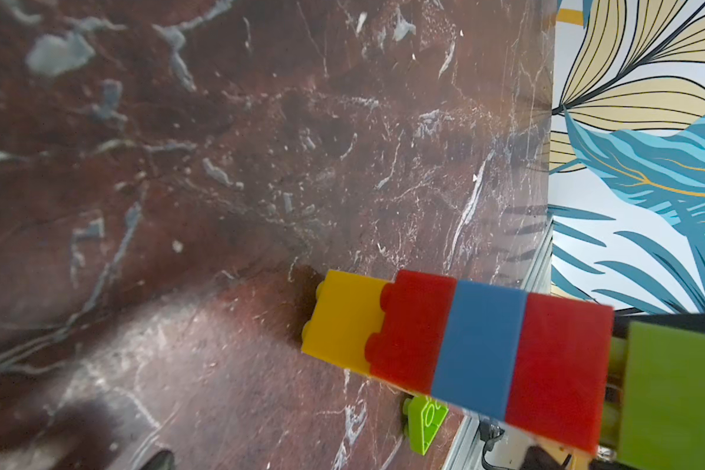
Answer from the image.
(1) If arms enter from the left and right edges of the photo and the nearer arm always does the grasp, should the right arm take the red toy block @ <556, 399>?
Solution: yes
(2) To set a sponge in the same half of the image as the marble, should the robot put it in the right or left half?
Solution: left
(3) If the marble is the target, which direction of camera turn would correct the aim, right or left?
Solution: left
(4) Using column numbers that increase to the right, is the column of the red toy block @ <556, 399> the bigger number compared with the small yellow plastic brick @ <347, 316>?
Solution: yes
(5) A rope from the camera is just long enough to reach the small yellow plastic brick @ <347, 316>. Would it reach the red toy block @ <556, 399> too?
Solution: yes
